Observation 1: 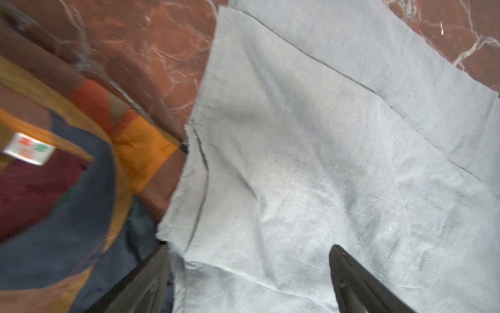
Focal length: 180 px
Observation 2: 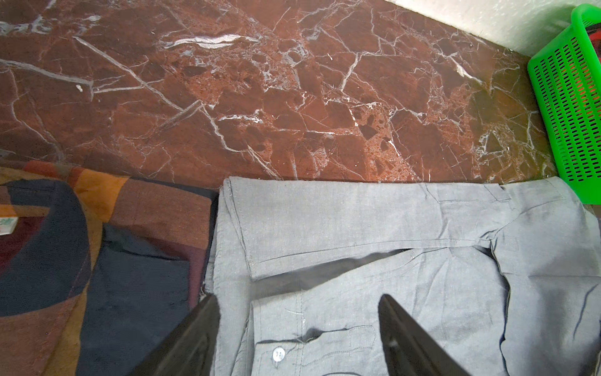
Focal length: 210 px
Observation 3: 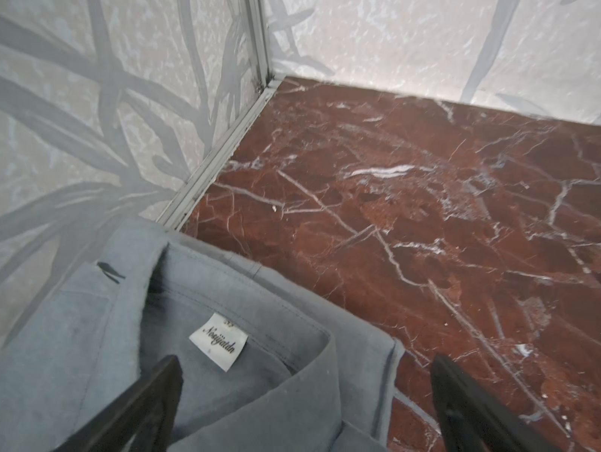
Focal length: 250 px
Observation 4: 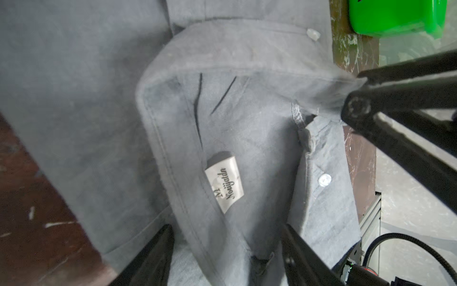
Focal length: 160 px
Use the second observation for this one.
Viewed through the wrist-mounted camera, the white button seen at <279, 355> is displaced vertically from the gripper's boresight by 5.6 inches down.
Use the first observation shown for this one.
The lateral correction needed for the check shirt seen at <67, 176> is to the left.
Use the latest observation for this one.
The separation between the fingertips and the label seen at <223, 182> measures 1.1 inches.
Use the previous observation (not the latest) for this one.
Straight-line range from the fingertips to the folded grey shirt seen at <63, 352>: 7.1 inches.
